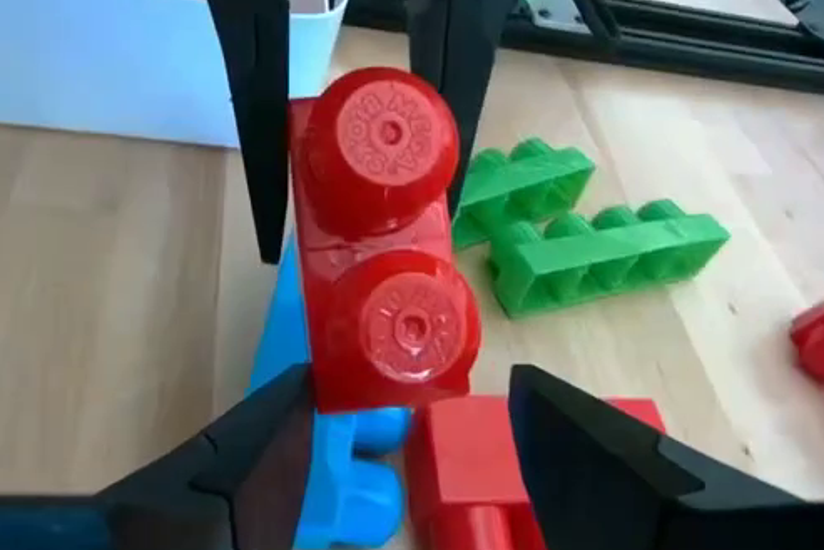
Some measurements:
Left or right of the claw is the small green block at pixel [645, 248]?

right

Please say whether the blue block at pixel [351, 505] lies to the right of the robot's hand.

no

vertical gripper-frame offset to the blue block at pixel [351, 505]? A rough figure will do.

6 cm down

